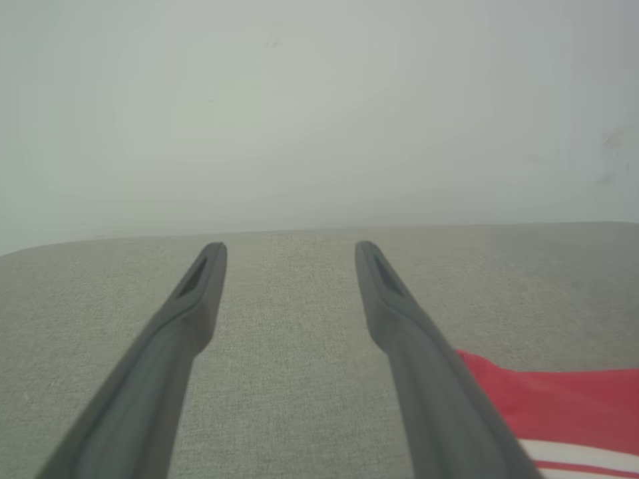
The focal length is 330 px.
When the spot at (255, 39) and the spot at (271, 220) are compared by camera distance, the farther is the spot at (271, 220).
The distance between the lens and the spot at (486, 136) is 0.64 m.
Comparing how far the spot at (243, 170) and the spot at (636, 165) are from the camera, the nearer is the spot at (243, 170).
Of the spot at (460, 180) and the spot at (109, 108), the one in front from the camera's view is the spot at (109, 108).
